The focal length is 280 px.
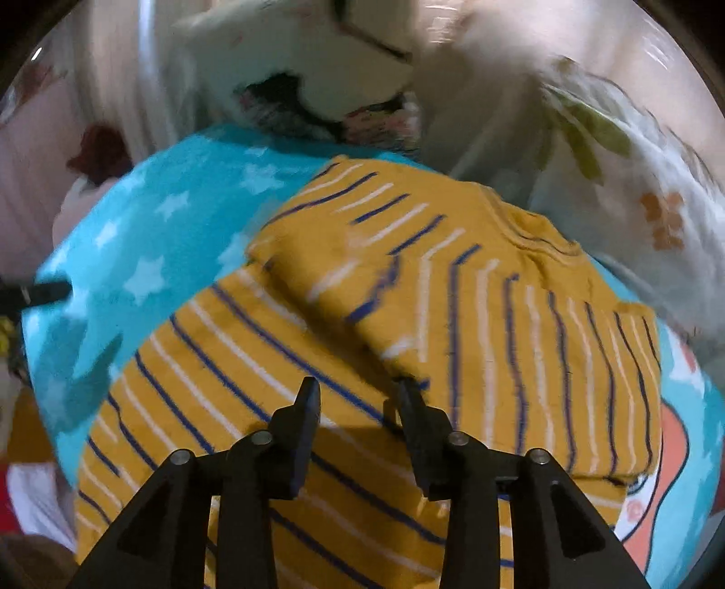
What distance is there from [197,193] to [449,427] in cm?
35.9

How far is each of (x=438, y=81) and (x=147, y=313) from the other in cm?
41.2

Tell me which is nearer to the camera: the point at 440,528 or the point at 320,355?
the point at 440,528

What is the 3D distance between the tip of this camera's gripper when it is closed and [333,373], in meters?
0.035

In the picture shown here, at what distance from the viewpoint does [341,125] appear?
29.3 cm

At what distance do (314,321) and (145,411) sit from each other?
0.433ft

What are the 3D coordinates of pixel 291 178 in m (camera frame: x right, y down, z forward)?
(-0.079, -0.158, 0.298)

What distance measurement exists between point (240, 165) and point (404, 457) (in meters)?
0.379

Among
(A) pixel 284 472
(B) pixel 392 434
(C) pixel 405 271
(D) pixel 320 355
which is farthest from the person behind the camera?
(C) pixel 405 271

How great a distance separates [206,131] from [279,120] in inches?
8.93

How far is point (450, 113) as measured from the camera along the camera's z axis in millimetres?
286

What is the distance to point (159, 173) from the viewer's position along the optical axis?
0.316 metres

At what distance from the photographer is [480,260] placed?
8.84 inches

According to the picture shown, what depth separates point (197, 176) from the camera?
307 mm

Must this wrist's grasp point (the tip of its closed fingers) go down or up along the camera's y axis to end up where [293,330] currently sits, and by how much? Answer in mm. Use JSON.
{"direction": "up", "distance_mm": 25}

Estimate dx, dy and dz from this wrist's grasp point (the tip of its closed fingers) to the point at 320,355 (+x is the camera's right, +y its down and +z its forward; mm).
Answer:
(-24, -10, 38)

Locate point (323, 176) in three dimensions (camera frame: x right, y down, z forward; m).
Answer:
(-0.033, -0.127, 0.241)

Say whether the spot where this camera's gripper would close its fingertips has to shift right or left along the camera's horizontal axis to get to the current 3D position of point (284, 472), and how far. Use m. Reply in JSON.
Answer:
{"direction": "left", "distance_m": 0.021}

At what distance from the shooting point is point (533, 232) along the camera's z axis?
238 millimetres

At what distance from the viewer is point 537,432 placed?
0.140 meters

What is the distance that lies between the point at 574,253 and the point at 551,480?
274mm

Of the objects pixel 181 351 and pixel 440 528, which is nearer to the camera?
pixel 440 528

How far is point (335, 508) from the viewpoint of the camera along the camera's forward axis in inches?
4.61

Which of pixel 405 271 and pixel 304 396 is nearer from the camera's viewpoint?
pixel 304 396

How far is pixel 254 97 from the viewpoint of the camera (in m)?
0.278

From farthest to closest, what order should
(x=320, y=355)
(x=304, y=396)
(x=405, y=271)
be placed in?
(x=405, y=271) → (x=320, y=355) → (x=304, y=396)

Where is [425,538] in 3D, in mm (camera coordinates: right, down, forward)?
(35, 120, 108)
